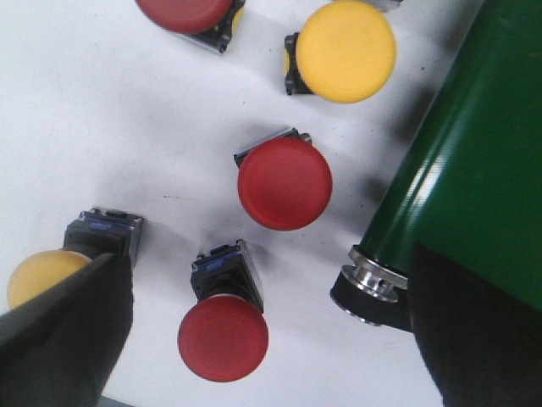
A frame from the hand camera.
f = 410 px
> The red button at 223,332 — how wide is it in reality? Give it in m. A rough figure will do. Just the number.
0.04
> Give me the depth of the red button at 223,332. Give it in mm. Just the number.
174
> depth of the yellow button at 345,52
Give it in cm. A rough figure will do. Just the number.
16
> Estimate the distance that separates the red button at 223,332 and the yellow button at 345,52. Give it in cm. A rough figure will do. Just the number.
12
